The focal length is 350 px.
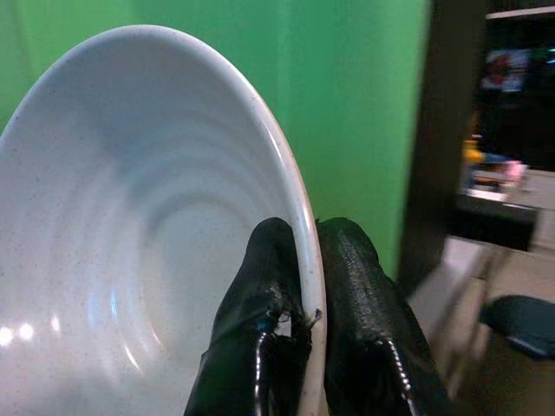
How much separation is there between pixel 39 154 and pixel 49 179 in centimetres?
1.1

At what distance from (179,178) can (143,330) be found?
6.7cm

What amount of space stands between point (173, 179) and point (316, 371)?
9.8 centimetres

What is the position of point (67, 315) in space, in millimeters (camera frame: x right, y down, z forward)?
(-91, 48, 151)

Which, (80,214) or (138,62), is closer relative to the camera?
(138,62)

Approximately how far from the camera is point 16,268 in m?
0.15

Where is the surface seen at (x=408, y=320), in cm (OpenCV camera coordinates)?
(2.3, 2.0, 6.2)

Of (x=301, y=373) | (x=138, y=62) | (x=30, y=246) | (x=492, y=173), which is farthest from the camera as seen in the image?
(x=492, y=173)

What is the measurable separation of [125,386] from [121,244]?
5.7cm

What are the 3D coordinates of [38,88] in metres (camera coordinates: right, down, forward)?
(-0.086, -0.041, 0.125)

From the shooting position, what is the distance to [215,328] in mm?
66

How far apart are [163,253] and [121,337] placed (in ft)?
0.13

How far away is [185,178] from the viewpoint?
13.5 cm

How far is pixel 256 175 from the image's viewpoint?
0.11 meters

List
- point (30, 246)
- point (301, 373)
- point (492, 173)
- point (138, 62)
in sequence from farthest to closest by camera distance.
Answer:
point (492, 173), point (30, 246), point (138, 62), point (301, 373)

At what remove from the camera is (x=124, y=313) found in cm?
15.0

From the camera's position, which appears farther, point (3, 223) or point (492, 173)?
point (492, 173)

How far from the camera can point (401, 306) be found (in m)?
0.06

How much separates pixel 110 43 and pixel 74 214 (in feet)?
0.26

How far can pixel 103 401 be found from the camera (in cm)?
13.9

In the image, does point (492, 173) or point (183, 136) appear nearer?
point (183, 136)

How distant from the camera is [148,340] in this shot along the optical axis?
0.478ft

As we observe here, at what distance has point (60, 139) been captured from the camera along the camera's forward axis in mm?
138
